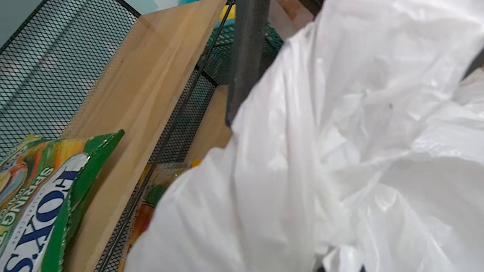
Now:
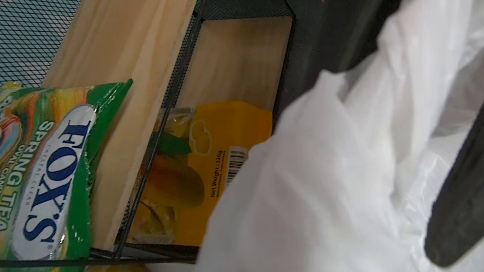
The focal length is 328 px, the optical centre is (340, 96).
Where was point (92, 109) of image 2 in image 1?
[86, 157]
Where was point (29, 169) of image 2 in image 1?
[22, 210]
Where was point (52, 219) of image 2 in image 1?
[31, 259]
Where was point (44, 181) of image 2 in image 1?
[31, 222]
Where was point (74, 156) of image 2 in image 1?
[62, 199]
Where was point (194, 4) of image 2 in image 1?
[193, 67]
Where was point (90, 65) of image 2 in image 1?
[101, 120]
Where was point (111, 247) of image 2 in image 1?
out of view
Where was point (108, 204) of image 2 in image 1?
[86, 248]
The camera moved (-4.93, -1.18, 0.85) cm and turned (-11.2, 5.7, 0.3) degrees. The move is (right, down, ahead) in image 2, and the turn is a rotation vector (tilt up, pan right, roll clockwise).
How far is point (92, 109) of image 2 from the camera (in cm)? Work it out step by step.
In image 1: (86, 157)
Lens distortion: small
Without the rotation = (86, 157) rotated by (11.2, -5.7, -0.3) degrees = (35, 96)
Disparity in x = 35 - 92 = -57 px
Pixels from centre = 35 - 340 = -305 px
Depth = (focal length * move right - pixels from centre * move ahead) / disparity = (328 * (-4.93) - (-305) * 0.85) / (-57) = (-1617.04 - (-259.25)) / (-57) = -1357.79 / (-57) = 23.8 cm
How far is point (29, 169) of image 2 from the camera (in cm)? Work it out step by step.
In image 1: (22, 210)
Lens distortion: small, but non-square pixels can throw off triangulation
Depth ≈ 22.0 cm
